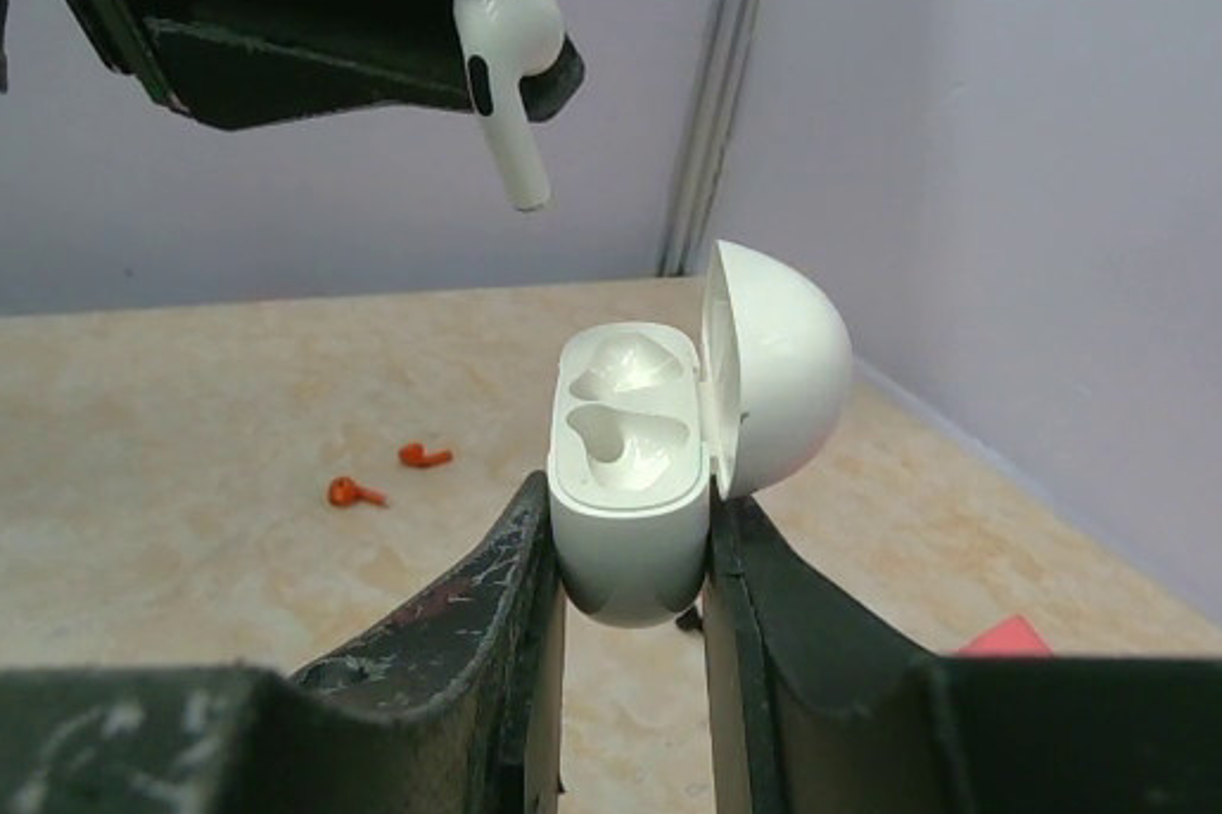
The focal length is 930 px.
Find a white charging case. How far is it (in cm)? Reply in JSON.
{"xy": [656, 416], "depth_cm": 12.3}
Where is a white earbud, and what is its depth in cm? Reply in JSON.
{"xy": [508, 17], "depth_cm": 11.6}
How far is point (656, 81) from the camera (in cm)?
89.5
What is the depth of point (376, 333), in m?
0.699
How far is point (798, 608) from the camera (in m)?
0.092
